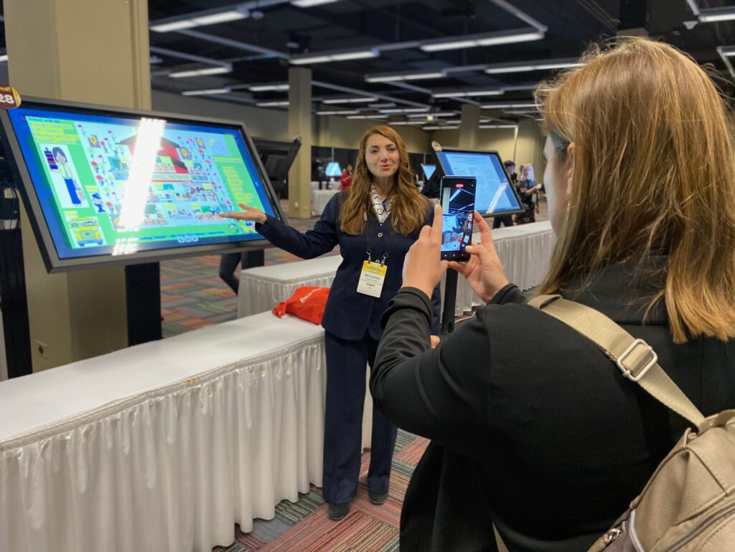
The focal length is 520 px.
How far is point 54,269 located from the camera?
134cm

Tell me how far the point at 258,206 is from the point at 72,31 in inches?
34.1

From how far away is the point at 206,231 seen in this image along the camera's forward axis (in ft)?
5.74

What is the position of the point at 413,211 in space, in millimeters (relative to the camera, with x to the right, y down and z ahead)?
(163, -227, 1822)

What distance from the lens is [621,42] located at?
682 millimetres

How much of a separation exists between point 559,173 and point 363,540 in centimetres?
157

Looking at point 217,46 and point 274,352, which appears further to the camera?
point 217,46

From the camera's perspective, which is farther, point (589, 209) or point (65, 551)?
point (65, 551)

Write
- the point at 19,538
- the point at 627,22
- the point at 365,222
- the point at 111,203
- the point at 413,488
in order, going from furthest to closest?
the point at 627,22, the point at 365,222, the point at 111,203, the point at 19,538, the point at 413,488

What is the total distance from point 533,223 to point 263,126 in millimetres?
14180

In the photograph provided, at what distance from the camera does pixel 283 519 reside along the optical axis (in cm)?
189

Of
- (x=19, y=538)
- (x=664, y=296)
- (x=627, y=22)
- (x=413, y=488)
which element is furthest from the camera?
(x=627, y=22)

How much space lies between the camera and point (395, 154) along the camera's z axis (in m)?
1.85

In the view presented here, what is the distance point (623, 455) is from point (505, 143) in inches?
885

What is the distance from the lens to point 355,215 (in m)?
1.81

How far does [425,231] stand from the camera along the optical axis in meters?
0.84

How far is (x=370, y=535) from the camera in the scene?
1.83m

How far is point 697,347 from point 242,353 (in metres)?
1.41

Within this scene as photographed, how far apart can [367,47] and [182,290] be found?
16.6 ft

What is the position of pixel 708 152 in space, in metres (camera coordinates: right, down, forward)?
(0.38, -0.14, 0.57)

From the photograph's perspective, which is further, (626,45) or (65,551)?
(65,551)

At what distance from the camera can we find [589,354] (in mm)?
528

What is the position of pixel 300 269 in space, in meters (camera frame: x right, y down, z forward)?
(-0.40, -0.04, 3.05)
